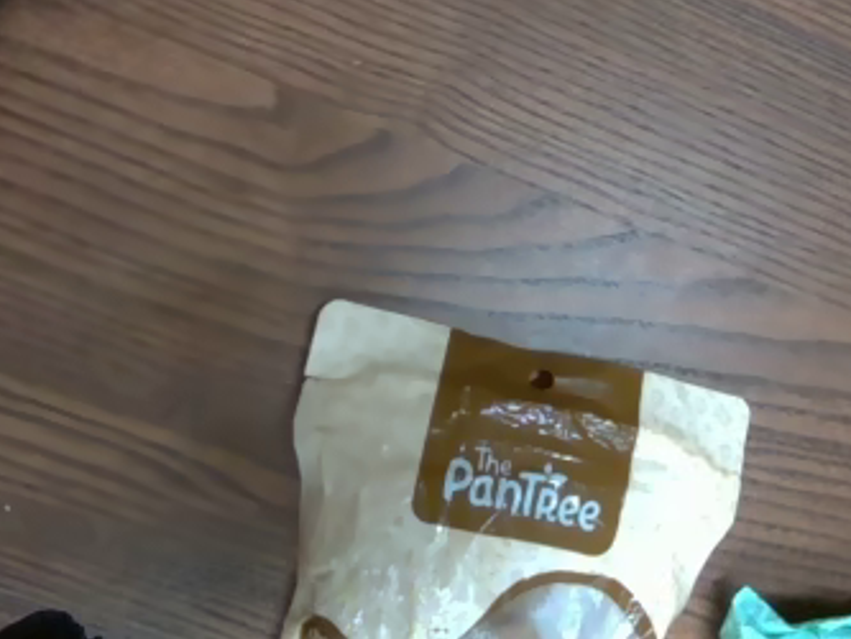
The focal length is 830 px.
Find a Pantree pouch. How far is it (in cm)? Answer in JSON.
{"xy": [522, 474], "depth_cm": 27.0}
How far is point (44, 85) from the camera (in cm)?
27.1
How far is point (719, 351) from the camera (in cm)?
30.7
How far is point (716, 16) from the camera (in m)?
0.30
